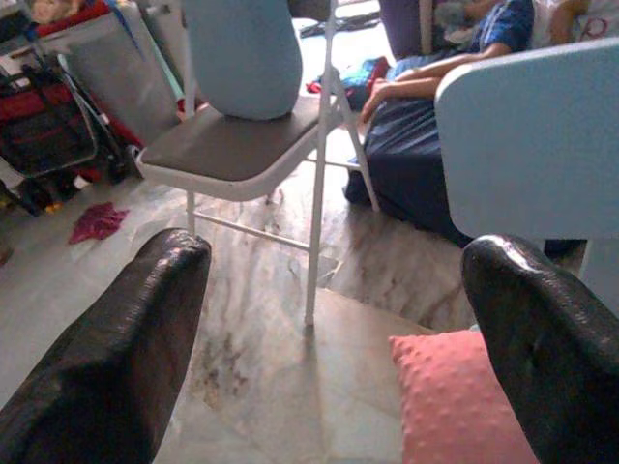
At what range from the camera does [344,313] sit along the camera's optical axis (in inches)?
37.46

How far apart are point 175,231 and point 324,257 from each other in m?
1.00

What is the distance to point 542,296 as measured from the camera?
2.74 inches

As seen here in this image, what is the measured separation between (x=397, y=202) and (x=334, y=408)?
0.54 m

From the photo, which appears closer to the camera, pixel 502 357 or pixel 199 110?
pixel 502 357

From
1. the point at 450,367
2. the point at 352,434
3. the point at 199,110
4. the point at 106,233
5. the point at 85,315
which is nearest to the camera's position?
the point at 85,315

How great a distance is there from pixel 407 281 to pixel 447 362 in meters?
0.54

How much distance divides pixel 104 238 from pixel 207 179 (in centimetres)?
83.4

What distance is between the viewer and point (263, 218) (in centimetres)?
126.5

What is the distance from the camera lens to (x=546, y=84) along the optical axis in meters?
0.34

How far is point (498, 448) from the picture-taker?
368 millimetres

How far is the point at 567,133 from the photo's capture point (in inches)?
13.89

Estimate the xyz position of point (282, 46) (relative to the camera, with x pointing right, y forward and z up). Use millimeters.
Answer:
(-60, 797, 376)

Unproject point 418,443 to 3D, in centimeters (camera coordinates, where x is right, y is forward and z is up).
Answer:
(10.7, 39.8, -21.4)

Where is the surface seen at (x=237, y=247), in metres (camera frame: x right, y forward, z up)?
(-0.226, 1.189, -0.047)

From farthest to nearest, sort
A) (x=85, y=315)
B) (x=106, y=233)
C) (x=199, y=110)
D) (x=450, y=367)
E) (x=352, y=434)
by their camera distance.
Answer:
(x=106, y=233)
(x=199, y=110)
(x=352, y=434)
(x=450, y=367)
(x=85, y=315)

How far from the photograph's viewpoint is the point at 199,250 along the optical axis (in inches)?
3.64

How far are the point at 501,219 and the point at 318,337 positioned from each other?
60.1 centimetres

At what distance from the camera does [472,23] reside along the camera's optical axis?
4.674ft

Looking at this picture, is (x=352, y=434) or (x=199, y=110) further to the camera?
(x=199, y=110)

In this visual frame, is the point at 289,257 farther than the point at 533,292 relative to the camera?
Yes

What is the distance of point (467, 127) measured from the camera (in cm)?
37.3

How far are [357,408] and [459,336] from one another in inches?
16.38
